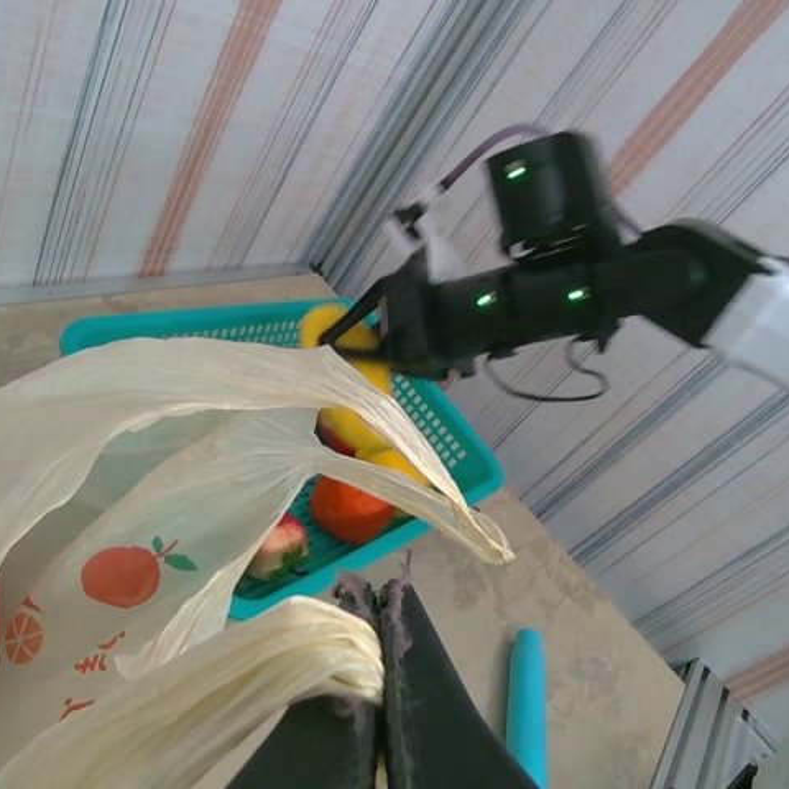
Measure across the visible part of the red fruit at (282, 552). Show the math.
Actual size ~ 5.5 cm
Endpoints: (262, 579), (303, 525)
Size in the image = sqrt((303 - 262)**2 + (579 - 525)**2) = 68 px
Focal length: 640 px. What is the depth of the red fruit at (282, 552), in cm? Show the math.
Depth = focal length * actual size / size in the image = 640 * 5.5 / 68 = 51.8 cm
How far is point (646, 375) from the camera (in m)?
0.75
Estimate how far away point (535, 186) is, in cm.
39.7
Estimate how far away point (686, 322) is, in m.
0.37
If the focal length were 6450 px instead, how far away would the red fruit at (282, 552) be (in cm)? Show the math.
Depth = focal length * actual size / size in the image = 6450 * 5.5 / 68 = 521.7 cm
